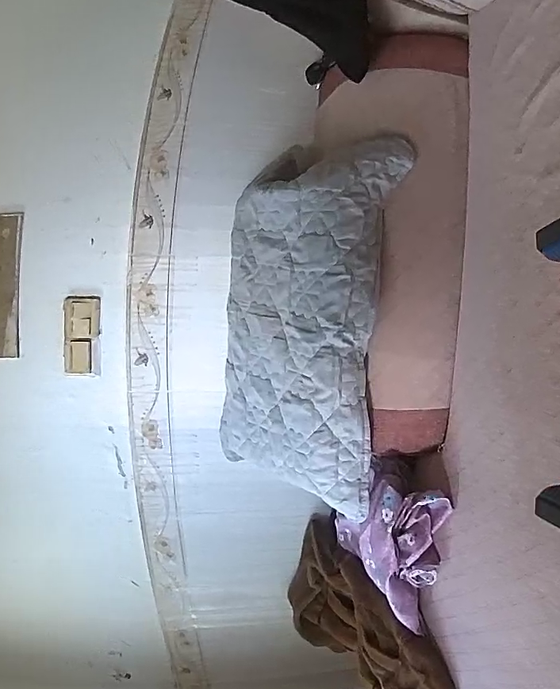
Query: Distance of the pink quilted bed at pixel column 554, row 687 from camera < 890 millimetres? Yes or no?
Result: yes
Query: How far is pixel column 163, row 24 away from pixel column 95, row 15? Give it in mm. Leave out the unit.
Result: 189
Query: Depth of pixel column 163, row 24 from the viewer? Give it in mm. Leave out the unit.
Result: 959
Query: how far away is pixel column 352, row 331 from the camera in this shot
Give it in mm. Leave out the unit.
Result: 752
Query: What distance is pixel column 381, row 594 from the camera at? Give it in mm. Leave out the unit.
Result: 841
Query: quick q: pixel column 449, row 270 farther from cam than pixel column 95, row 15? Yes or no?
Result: no
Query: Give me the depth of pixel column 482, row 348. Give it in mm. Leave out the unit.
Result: 677
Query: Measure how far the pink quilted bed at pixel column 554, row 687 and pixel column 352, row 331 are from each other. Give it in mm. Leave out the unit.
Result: 595
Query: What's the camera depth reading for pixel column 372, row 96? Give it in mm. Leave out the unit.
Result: 789
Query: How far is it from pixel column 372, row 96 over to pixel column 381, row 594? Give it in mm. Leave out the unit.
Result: 935
